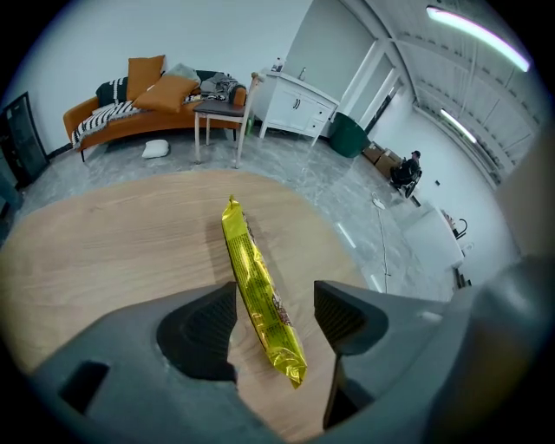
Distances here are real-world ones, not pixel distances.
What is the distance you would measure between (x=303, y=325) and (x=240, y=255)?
0.418 feet

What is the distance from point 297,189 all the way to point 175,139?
4.282 ft

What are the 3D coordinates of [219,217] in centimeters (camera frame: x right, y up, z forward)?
(-9.1, -0.1, 19.8)

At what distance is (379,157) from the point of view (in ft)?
9.847

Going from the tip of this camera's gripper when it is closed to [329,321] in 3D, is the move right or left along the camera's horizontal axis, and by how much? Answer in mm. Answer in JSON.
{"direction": "right", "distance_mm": 26}

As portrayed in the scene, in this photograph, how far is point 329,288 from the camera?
77 mm

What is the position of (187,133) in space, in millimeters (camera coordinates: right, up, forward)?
(-958, 893, 1109)

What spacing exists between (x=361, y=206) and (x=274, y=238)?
1467 mm

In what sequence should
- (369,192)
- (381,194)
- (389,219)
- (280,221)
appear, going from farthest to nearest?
(381,194), (369,192), (389,219), (280,221)

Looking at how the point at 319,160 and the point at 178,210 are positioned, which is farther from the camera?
the point at 319,160

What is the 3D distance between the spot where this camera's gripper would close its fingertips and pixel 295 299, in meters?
0.081

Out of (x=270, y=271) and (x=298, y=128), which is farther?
(x=298, y=128)

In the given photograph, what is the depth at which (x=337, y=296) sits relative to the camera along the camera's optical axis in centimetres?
6.4

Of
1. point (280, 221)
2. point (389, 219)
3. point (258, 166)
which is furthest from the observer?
point (389, 219)

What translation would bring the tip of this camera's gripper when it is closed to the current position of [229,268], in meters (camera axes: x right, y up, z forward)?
(-0.070, -0.014, 0.049)

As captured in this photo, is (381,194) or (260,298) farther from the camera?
(381,194)

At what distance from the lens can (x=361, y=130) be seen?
1775 mm

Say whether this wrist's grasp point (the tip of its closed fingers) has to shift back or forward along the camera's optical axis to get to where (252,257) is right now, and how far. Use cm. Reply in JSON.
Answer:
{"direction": "forward", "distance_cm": 2.7}

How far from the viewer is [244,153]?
3.829ft

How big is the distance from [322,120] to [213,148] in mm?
1574

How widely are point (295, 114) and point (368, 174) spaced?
1.859 m

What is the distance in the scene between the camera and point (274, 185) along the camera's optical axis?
287mm

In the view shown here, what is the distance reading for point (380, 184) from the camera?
7.353 ft

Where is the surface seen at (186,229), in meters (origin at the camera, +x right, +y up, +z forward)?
(-0.131, -0.018, 0.168)

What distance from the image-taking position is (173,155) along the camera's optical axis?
861 millimetres

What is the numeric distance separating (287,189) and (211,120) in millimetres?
1250

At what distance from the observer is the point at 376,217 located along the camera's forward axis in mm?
1324
